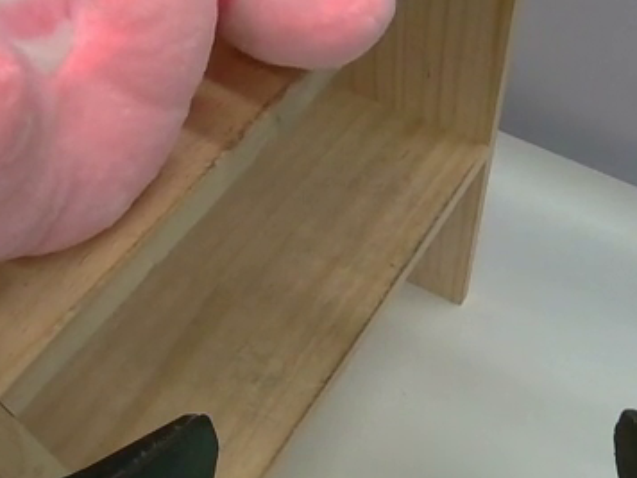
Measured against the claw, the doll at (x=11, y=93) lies left.
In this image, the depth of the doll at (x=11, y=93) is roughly 136 millimetres.
